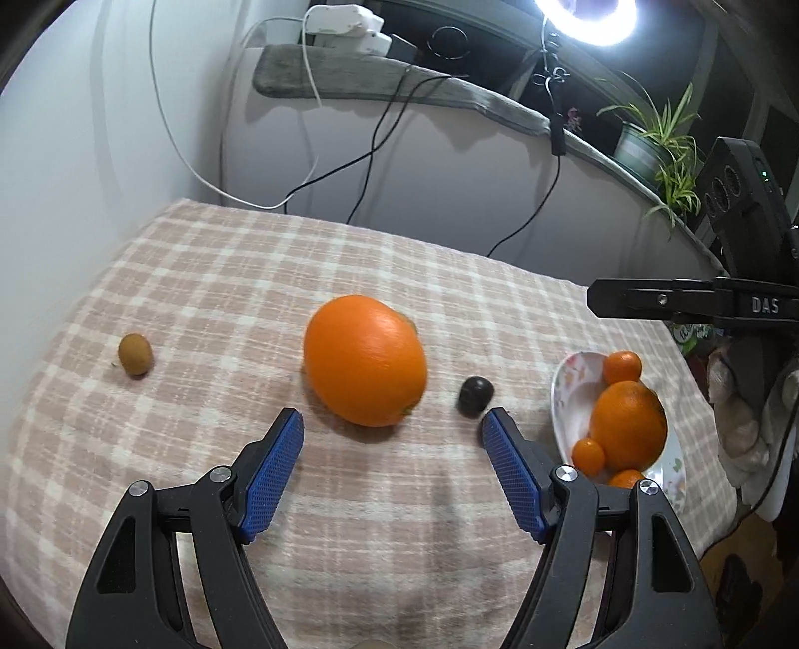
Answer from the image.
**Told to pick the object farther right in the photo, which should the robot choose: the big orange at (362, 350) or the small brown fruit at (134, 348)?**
the big orange

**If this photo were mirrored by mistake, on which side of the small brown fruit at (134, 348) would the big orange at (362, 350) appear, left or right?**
left

